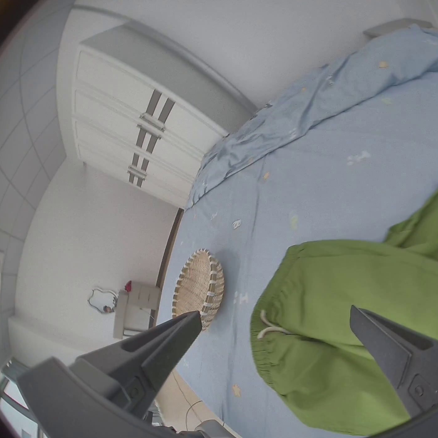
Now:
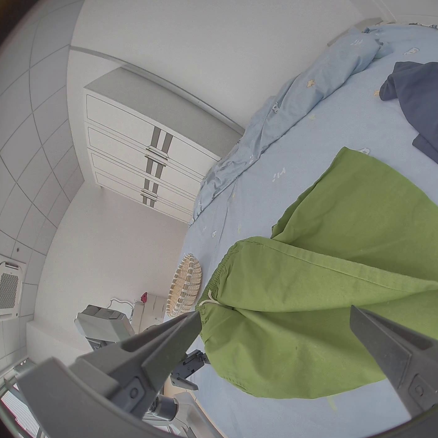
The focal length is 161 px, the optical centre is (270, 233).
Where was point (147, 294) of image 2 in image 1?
[131, 282]
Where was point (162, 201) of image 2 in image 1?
[151, 180]
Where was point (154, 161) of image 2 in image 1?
[148, 133]
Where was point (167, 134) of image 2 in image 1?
[168, 101]
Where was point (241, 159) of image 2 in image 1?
[275, 133]
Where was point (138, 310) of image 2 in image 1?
[122, 300]
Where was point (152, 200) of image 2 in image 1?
[140, 178]
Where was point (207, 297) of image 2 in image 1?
[262, 320]
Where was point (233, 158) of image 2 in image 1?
[262, 131]
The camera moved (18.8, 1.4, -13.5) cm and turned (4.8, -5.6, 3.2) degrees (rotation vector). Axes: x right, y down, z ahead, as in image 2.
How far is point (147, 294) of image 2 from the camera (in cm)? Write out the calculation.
In image 1: (131, 282)
Lens distortion: too large to triangulate
Depth ≈ 247.5 cm
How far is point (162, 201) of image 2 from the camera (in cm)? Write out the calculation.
In image 1: (151, 180)
Lens distortion: too large to triangulate
Depth ≈ 193.9 cm
